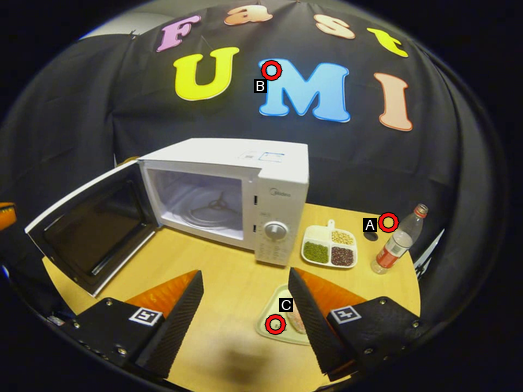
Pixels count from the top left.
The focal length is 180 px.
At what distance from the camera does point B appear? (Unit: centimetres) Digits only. 50.4
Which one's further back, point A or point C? point A
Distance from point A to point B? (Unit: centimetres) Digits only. 81.2
